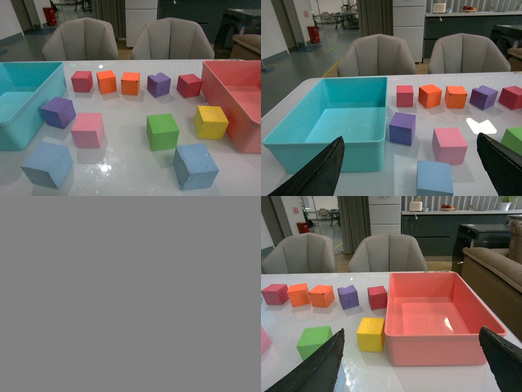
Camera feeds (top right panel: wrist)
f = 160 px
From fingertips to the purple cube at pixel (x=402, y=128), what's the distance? Something like 305 mm.
